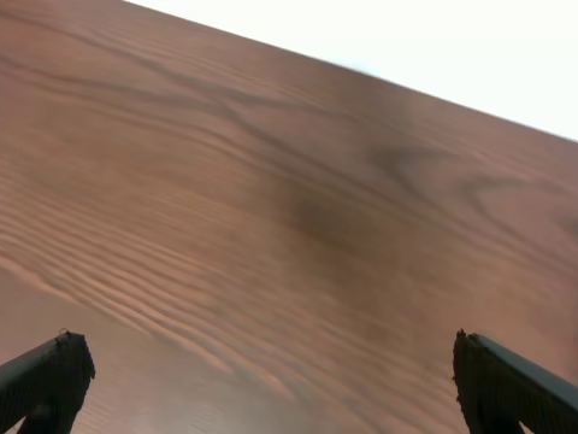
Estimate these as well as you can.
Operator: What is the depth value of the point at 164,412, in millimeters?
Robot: Roughly 325 millimeters.
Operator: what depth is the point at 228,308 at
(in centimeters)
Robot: 36.0 centimeters.
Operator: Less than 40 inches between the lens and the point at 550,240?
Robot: Yes
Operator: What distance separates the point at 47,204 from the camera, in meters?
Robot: It's roughly 0.390 meters from the lens.
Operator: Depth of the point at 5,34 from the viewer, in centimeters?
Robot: 47.2 centimeters or so.
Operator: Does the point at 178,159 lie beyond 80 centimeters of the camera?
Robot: No
